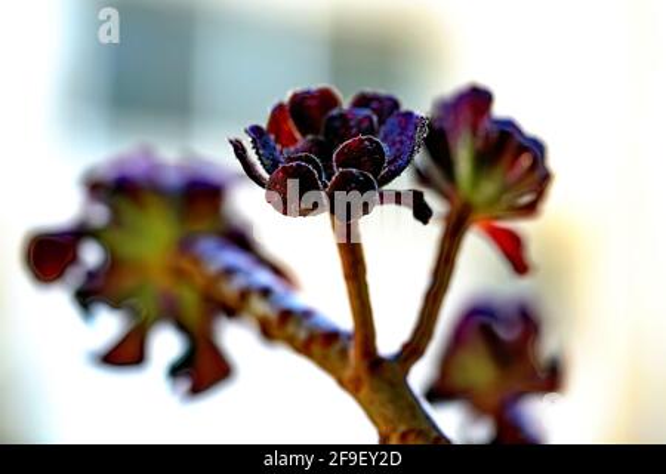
Teleop here, how wide is the thick brown stem seen at (308, 335) so I can set the jaws (centimeters)? 1.5
